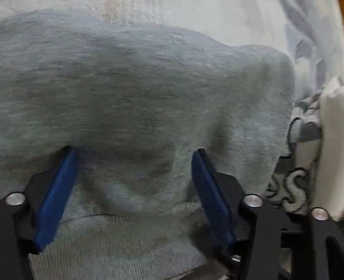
What depth does the camera see the spot at 211,9 at, in inches? Just the number.
12.0

Work out how far the spot at 302,84 is from the spot at 222,39. [inches] Just the number.
11.3

What is the distance between the spot at 328,147 and the spot at 341,106, measured point to point, in inches? Just the number.
2.3

I want to know how far the spot at 328,147 is from the camera. [inches] Just the number.
12.0

What depth would a depth sensor at the camera report for the spot at 300,152, in inches? Just the number.
12.8

Compute the depth of the spot at 303,59 in camera coordinates. [inches] Just the number.
19.9

Looking at this photo, what's the depth of the spot at 341,106, in inches? Just the number.
11.4

Could you estimate how far the spot at 222,39 is from the camera, in inches? Just the number.
12.7

